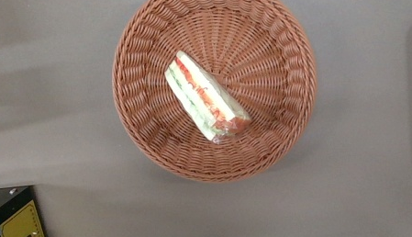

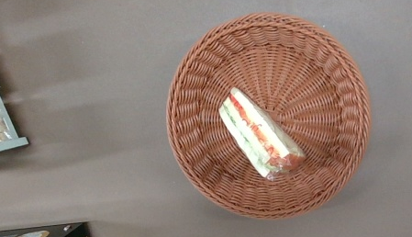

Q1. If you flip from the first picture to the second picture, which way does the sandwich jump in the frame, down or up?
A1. down

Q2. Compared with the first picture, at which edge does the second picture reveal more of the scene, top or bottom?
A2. top

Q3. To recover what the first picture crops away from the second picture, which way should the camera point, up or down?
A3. up

